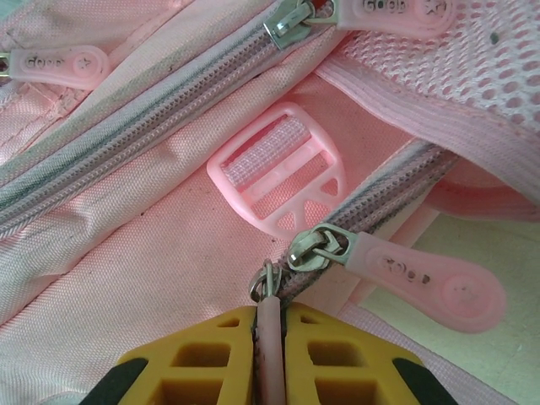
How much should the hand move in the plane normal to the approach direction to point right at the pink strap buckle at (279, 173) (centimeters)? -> The gripper should go 0.3 cm right and 2.5 cm up.
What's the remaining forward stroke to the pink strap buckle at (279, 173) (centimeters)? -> 4.8 cm more.
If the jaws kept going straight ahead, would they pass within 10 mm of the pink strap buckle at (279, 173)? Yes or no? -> No.
